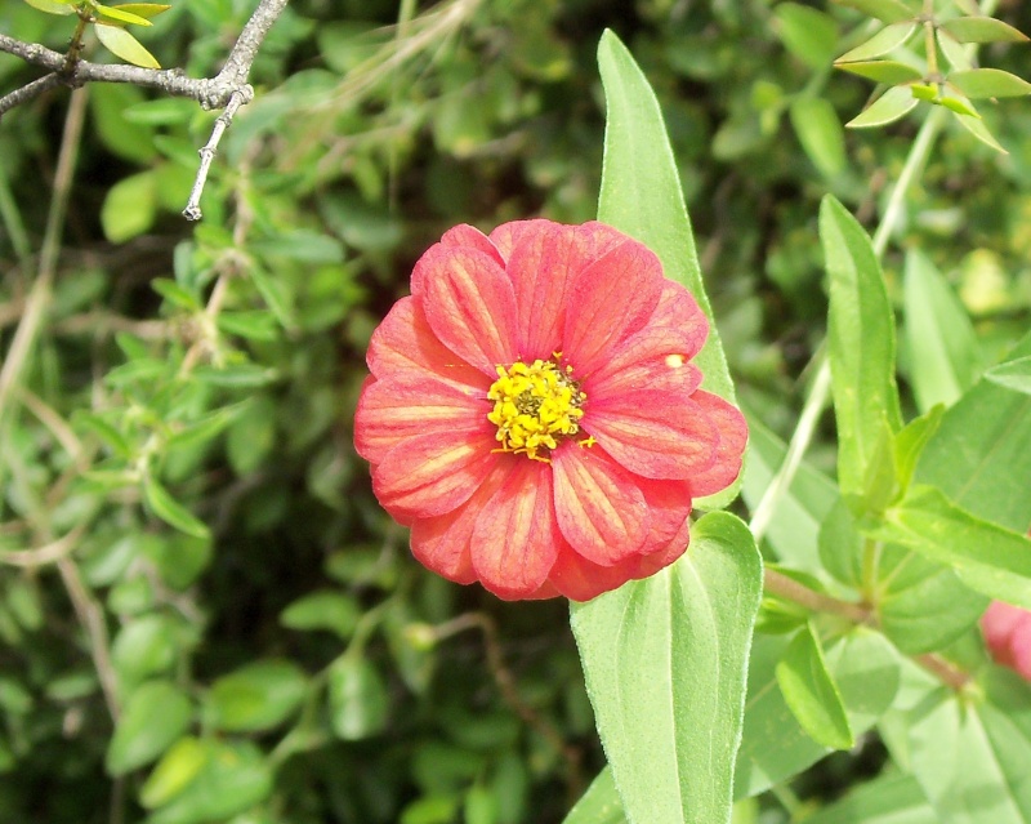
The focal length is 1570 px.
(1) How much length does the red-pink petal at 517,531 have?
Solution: close to 1.7 cm
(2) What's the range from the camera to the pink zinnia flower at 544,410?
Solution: Maybe 20.6 cm.
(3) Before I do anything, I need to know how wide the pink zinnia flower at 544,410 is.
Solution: I'd estimate 4.9 cm.
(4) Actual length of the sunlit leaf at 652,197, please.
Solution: Best guess, 6.8 cm.
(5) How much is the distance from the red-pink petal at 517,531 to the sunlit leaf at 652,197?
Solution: Best guess: 5.7 cm.
